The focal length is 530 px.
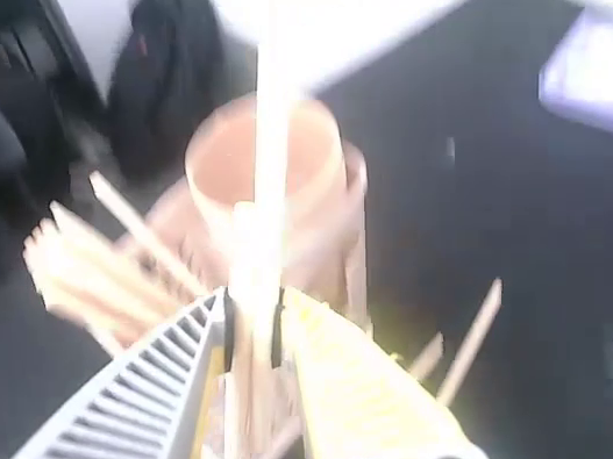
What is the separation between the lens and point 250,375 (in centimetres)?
13.0

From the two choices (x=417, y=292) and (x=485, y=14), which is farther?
(x=485, y=14)

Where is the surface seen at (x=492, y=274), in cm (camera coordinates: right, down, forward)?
(15.8, 3.9, 45.6)

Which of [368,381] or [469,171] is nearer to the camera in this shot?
[368,381]

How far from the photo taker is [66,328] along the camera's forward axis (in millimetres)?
481

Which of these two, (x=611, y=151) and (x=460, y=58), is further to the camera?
(x=460, y=58)

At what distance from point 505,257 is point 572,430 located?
15.5 cm

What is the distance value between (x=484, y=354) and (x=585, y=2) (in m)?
0.54

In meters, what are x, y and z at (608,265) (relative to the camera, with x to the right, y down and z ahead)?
(0.250, 0.030, 0.447)

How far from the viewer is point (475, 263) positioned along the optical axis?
467 mm

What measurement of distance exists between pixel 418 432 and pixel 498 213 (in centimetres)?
45.4

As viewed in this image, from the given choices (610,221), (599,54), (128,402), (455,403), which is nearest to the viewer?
(128,402)

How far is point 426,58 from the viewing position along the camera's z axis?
2.376ft

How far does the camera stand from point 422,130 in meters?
0.61

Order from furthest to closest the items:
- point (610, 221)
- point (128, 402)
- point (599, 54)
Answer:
point (599, 54), point (610, 221), point (128, 402)

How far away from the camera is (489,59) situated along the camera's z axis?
700 mm

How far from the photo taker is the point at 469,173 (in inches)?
21.66

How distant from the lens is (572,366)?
389 millimetres

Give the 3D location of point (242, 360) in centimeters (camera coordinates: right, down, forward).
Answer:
(-1.6, 3.2, 12.8)

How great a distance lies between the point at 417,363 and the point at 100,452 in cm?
35.2

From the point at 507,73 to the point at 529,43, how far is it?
83 millimetres

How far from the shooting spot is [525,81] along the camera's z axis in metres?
0.65
